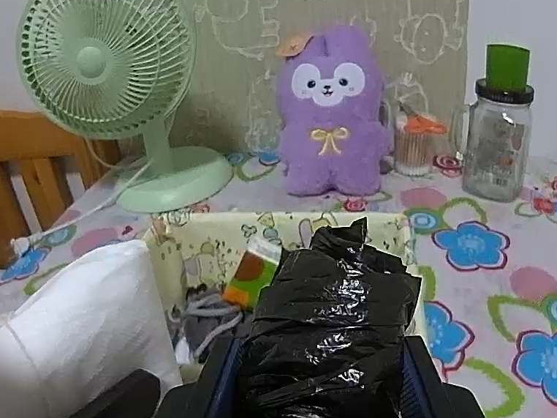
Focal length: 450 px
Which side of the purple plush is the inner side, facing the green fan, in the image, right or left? Left.
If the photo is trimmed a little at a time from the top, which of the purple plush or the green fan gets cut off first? The green fan.
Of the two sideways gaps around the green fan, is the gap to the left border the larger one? No.
